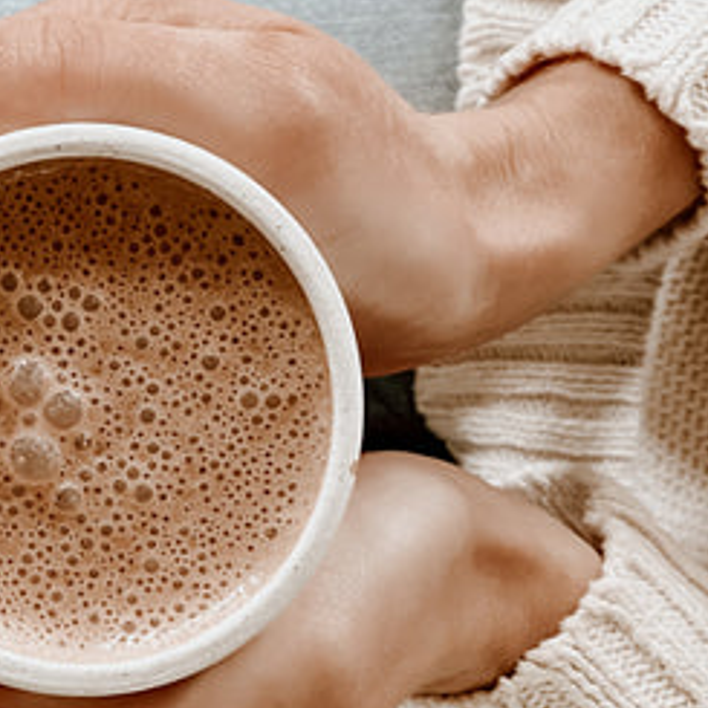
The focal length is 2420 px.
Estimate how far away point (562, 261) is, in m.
0.458
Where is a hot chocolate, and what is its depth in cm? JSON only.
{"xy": [85, 406], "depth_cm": 38.6}
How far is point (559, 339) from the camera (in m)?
0.517
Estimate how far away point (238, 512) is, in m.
0.381
